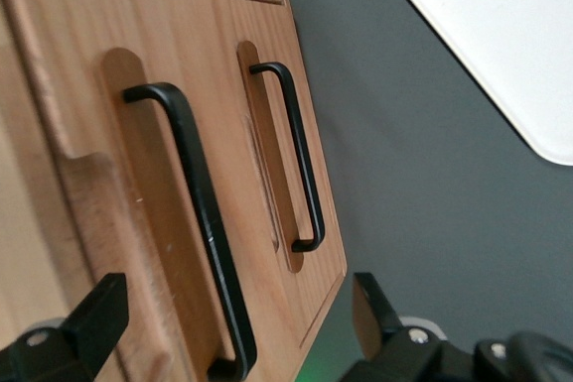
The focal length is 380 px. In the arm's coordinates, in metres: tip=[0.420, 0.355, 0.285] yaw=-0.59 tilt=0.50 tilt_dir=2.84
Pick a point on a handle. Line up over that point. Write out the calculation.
Handle: pixel (225, 370)
Spot straight below the gripper: (383, 129)
Offset right in the image ≈ -0.028 m
Offset up in the image ≈ -0.084 m
Image right, in the arm's axes = (cos(yaw), sin(yaw)) = (cos(-0.59), sin(-0.59)) = (0.831, -0.556)
Image up, in the arm's axes = (-sin(yaw), cos(yaw)) = (0.556, 0.831)
Move = offset right × image right + offset up × image up = -0.028 × (0.831, -0.556) + (-0.084) × (0.556, 0.831) = (-0.070, -0.054) m
Goal = tip + move = (0.420, 0.355) + (-0.070, -0.054) = (0.350, 0.301) m
Distance to move = √((-0.070)² + (-0.054)²) = 0.088 m
Lined up to begin with (within 0.02 m)? 0.088 ≥ 0.02, so no
